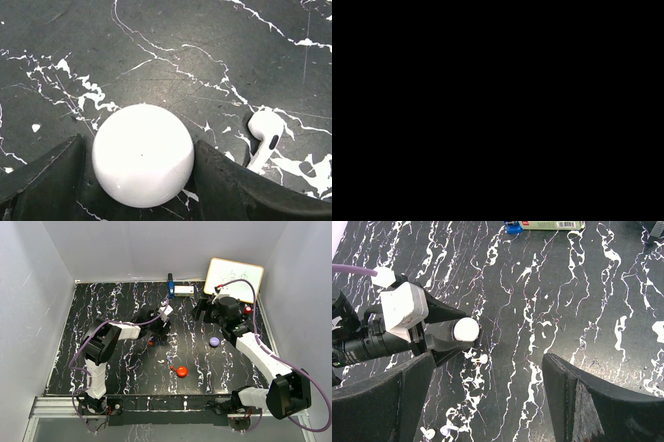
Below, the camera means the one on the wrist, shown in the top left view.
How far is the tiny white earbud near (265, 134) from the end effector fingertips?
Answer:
I'd put it at 6.5 centimetres.
